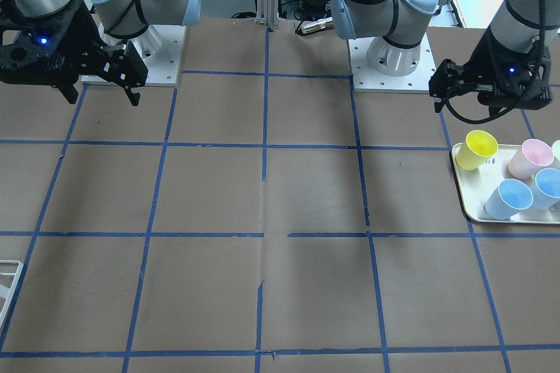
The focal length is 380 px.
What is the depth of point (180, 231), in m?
0.846
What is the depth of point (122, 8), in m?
0.919
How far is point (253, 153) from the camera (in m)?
0.955
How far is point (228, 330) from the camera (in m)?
0.747
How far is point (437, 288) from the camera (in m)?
0.809
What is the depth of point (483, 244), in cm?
86.5
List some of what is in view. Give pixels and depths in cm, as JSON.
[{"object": "pink plastic cup", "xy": [534, 154], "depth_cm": 93.7}]
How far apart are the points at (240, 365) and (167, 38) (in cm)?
90.7
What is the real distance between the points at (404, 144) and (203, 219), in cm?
53.7
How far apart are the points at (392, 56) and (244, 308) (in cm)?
76.2
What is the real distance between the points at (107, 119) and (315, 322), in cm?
72.0
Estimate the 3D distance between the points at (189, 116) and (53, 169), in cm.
34.1
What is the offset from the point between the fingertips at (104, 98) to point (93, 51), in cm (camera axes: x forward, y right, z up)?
-9.3, 3.2, 3.8
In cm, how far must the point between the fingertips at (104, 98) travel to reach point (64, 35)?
14.8
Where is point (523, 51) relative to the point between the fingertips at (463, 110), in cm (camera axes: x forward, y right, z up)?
-17.0, -0.1, 4.3
